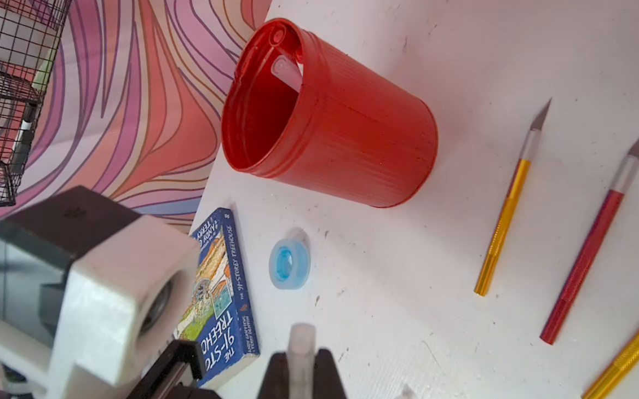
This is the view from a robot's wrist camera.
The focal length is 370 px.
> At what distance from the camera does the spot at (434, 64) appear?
13.2 inches
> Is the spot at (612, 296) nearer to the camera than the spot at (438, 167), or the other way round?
The spot at (612, 296)
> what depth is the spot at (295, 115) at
8.6 inches
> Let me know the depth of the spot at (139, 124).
23.1 inches
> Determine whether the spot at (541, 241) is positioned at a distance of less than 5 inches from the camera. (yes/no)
No
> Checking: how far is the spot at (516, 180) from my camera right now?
10.4 inches
